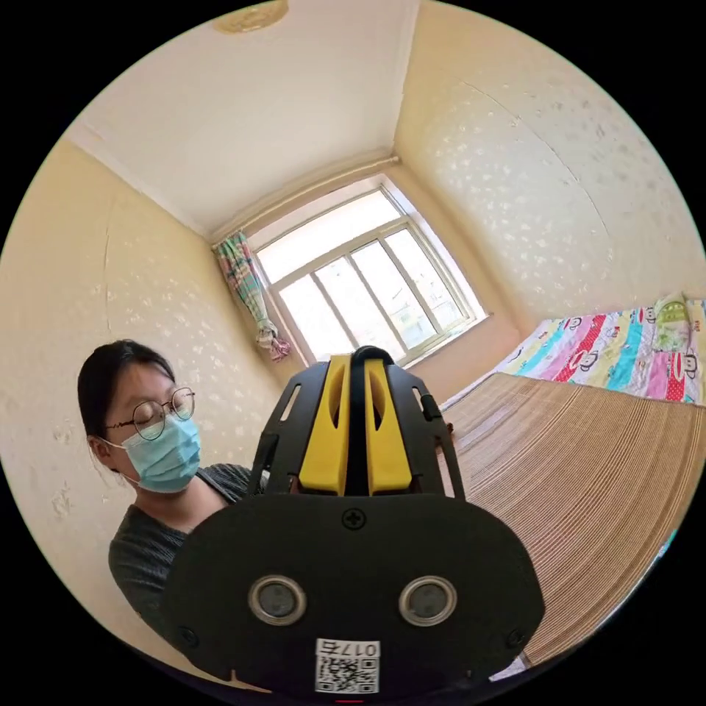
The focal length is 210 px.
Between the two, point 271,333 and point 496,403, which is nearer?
point 496,403

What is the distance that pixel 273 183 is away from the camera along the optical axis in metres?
1.63

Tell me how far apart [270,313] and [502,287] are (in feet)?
7.56

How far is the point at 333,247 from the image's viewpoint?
204.1 cm

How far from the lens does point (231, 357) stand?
1421 mm

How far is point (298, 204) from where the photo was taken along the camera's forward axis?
1808 mm

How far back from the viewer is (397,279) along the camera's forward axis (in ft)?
6.57

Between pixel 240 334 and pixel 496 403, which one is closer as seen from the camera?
pixel 496 403

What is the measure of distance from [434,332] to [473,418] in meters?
1.15

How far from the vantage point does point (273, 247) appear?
210.4 centimetres

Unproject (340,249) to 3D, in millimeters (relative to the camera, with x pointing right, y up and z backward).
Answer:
(-140, 1185, -2012)

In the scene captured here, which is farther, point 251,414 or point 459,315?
point 459,315

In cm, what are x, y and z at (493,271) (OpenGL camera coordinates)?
(135.2, 87.7, -163.3)

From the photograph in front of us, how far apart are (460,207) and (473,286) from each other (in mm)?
781

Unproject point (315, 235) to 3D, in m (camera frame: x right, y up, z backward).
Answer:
(-0.439, 1.419, -2.069)

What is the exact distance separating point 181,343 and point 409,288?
198.6 cm

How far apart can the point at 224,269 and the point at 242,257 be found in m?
0.25

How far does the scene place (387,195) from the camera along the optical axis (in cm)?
196.2

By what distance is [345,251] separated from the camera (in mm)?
2009

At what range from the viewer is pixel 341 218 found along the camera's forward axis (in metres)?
2.05

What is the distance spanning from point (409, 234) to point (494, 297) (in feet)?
3.70
